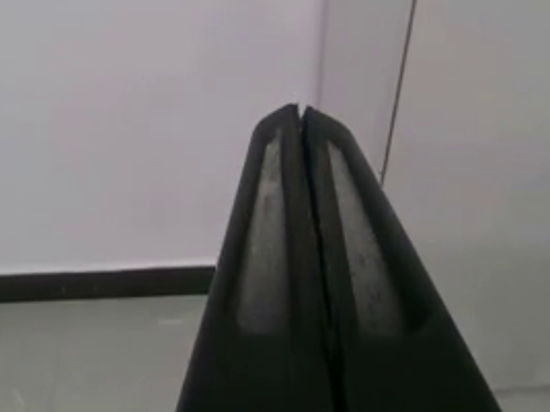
**Say how far the spot at pixel 40,255 is from the spot at pixel 534,37. In cm, please. No need to be exact. Answer in JSON.**
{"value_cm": 70}

**between the spot at pixel 534,37 and the spot at pixel 74,226 which is further from camera
Answer in JSON.**
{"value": "spot at pixel 74,226"}

**Tell me how far into the scene the spot at pixel 19,128 sits, measured from the camera. In cm, please. No need to be exact. Answer in JSON.**
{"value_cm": 74}

**What is the distance between the camera and the spot at pixel 442,261 (cm)? No need to be exact. Answer in JSON.**
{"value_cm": 57}

**Check: the spot at pixel 191,201 nearer than 100 cm to camera? Answer in JSON.**
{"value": true}

